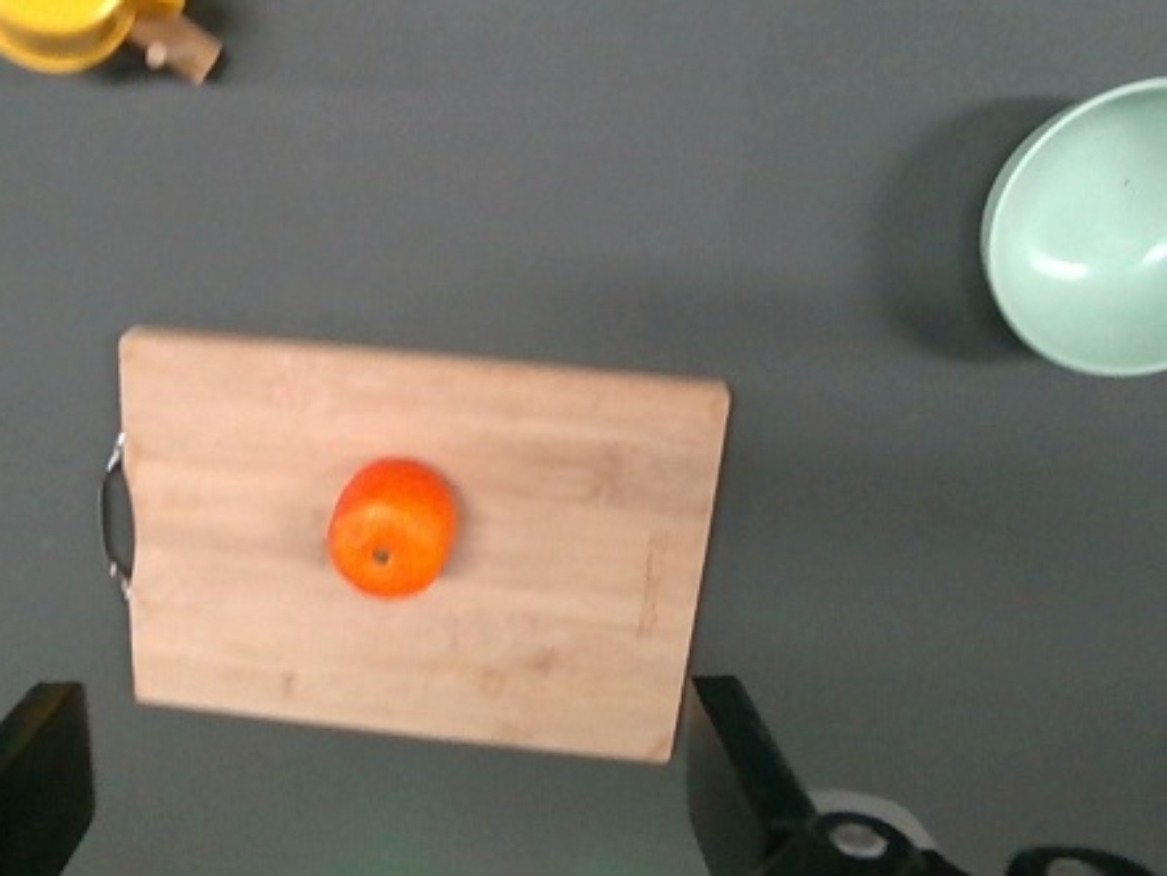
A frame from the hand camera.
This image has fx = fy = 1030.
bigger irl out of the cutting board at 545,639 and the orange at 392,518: the cutting board
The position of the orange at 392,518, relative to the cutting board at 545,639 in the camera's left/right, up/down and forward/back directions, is 84 millimetres left, 82 millimetres up and 75 millimetres back.
